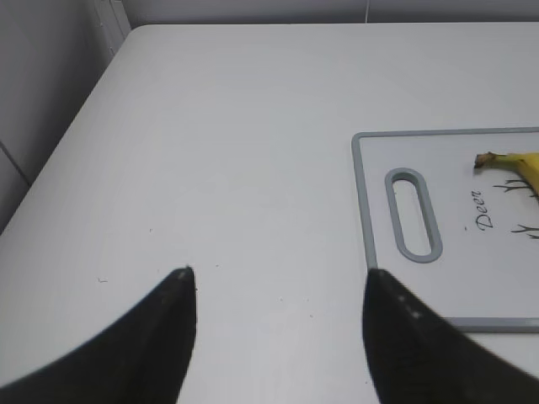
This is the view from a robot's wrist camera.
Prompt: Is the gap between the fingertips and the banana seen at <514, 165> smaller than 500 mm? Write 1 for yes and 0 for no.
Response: 1

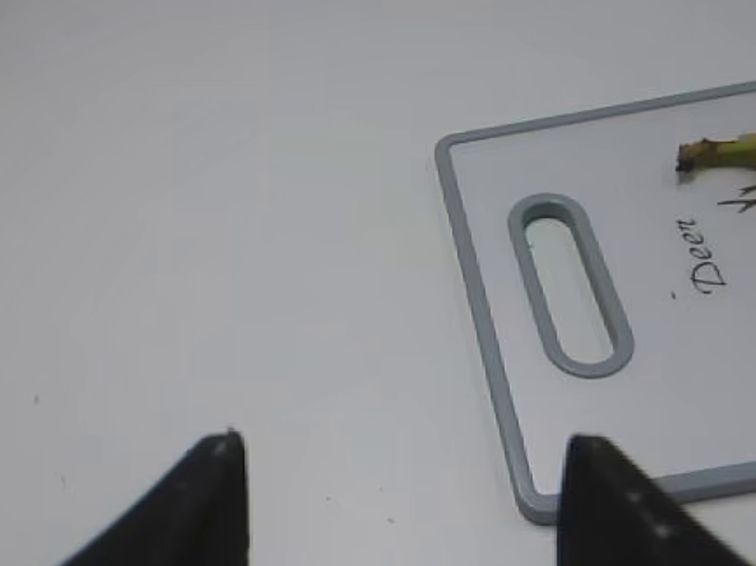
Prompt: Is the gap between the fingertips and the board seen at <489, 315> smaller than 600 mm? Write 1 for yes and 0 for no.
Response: 1

